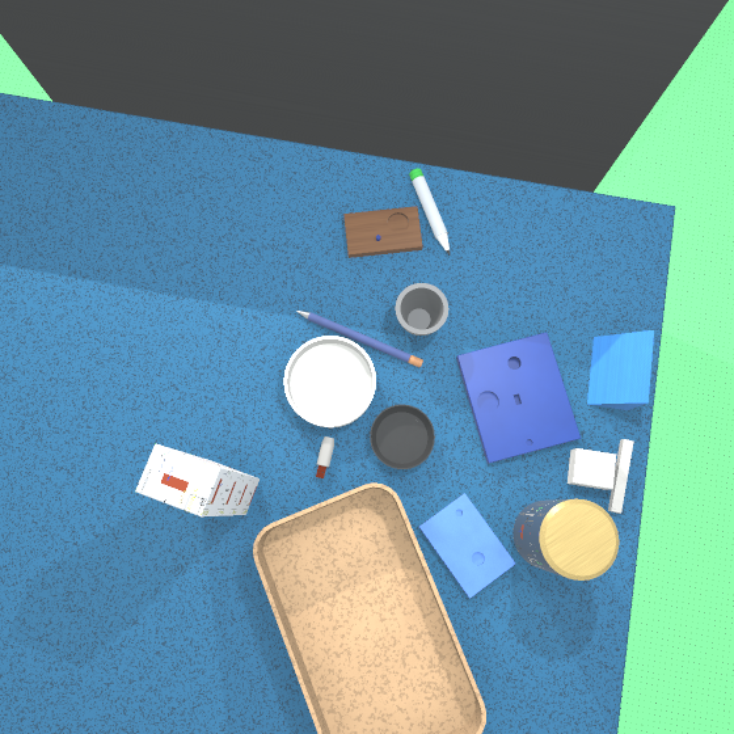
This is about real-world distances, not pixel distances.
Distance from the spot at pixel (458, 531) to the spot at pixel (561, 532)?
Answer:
13.4 cm
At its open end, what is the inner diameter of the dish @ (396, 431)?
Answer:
6.2 cm
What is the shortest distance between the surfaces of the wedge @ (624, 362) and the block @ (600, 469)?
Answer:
4.9 cm
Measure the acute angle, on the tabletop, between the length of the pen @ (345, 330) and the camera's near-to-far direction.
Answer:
65 deg
